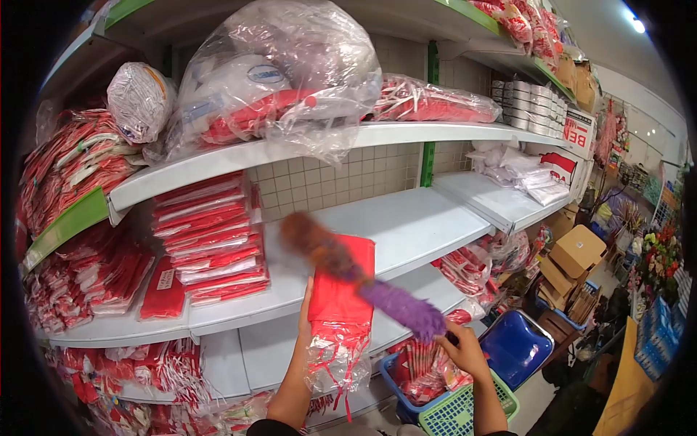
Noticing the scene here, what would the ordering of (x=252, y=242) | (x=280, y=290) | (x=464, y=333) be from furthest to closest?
(x=280, y=290) → (x=252, y=242) → (x=464, y=333)

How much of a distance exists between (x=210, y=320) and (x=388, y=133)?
472 millimetres

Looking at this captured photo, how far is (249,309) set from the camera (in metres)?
0.38

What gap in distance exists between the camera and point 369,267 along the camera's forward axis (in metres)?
0.43

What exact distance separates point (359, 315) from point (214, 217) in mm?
298

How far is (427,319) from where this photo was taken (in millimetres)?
338

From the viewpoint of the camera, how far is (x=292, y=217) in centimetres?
38.9

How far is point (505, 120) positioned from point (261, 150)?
1.08m

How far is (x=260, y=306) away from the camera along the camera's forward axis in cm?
39.2

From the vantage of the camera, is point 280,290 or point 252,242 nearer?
point 252,242

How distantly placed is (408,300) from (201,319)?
405 millimetres

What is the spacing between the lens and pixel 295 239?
1.252 ft

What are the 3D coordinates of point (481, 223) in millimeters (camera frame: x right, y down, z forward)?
(401, 11, 645)

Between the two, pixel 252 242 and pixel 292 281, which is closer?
pixel 252 242

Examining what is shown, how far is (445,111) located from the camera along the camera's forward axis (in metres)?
0.41

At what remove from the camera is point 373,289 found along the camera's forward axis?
1.198ft

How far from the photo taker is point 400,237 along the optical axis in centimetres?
57.3

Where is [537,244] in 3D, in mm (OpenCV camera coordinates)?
(1268, 178, 1190)

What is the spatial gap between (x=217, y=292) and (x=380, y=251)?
37.9cm

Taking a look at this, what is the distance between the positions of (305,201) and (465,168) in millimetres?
838

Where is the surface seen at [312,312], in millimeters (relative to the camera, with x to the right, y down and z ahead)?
(-76, 157, 350)

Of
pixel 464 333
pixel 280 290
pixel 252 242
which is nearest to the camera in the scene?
pixel 464 333

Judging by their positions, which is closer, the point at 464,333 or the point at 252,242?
the point at 464,333
